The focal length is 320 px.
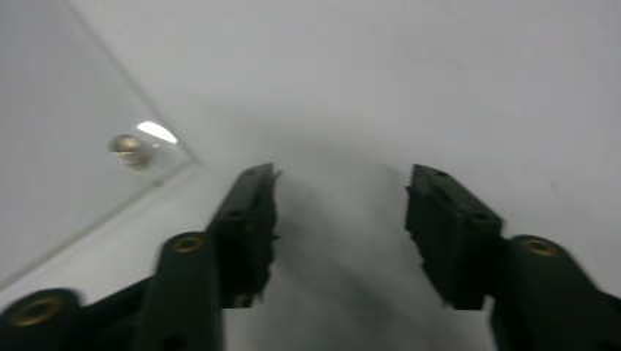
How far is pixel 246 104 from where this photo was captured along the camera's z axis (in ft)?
0.53

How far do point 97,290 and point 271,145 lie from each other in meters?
0.10

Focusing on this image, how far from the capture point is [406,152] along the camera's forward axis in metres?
0.16

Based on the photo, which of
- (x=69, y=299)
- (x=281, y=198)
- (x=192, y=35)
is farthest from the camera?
(x=192, y=35)

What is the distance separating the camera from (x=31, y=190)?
0.14 m

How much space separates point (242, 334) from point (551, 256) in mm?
108

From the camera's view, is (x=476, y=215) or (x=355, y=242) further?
(x=355, y=242)

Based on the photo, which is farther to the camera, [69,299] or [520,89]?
[520,89]

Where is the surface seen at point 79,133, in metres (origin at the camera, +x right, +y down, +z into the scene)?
(-0.109, -0.020, 0.149)

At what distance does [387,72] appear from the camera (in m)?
0.17

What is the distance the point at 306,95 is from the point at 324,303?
101mm

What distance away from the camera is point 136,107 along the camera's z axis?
15.6 centimetres

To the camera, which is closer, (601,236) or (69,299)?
(69,299)

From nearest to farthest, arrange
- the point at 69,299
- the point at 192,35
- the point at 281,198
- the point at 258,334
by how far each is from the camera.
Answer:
the point at 69,299 < the point at 258,334 < the point at 281,198 < the point at 192,35

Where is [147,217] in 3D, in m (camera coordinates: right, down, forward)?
(-0.071, 0.018, 0.138)

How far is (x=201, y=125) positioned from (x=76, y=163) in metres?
0.06

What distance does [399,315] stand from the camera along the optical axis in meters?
0.13

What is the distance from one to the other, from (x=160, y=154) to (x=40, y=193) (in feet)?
0.17

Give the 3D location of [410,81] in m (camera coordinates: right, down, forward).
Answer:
(0.055, -0.051, 0.174)

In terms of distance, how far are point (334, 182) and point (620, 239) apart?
134mm

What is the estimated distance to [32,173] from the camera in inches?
5.55

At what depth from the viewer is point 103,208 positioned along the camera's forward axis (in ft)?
0.45

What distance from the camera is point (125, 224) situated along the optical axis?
0.14 metres
